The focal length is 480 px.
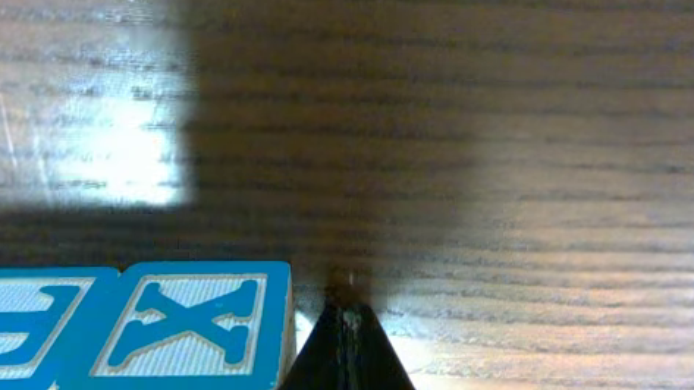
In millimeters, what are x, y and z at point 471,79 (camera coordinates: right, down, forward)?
(20, -19, 77)

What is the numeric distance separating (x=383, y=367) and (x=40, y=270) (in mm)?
67

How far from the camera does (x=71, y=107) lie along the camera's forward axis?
0.076 metres

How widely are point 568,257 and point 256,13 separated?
7.3cm

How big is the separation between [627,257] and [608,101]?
34 millimetres

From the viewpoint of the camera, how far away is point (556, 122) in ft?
0.267

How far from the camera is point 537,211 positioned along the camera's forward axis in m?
0.089

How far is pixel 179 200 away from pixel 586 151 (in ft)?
0.238

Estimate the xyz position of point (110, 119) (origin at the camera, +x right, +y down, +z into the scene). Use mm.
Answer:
(-39, -13, 77)

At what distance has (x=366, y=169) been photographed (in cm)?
8.4

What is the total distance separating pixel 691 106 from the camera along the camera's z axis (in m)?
0.081

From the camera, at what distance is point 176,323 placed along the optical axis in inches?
3.06

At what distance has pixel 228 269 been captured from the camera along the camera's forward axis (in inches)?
3.51

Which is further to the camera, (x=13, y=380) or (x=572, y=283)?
(x=572, y=283)

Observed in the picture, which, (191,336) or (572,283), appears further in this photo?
(572,283)

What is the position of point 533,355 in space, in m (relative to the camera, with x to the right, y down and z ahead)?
(0.040, 0.035, 0.106)

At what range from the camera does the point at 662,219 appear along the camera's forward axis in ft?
0.299

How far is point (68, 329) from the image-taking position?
76mm

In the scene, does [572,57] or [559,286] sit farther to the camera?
[559,286]

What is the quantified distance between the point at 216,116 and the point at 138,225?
2.6cm
